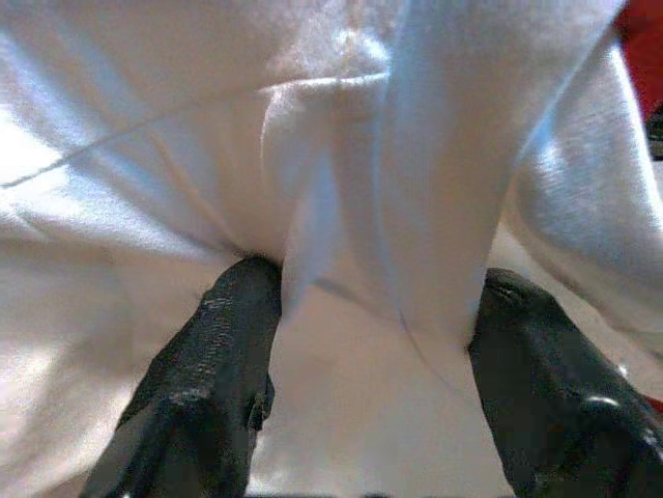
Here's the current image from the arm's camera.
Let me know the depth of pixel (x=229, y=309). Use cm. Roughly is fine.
7 cm
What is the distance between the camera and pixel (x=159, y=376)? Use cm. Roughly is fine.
6 cm
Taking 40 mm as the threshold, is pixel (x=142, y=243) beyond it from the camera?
yep
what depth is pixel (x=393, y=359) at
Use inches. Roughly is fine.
4 in
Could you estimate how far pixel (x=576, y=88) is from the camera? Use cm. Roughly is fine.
6 cm
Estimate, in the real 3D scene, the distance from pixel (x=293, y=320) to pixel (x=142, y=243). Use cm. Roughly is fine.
4 cm
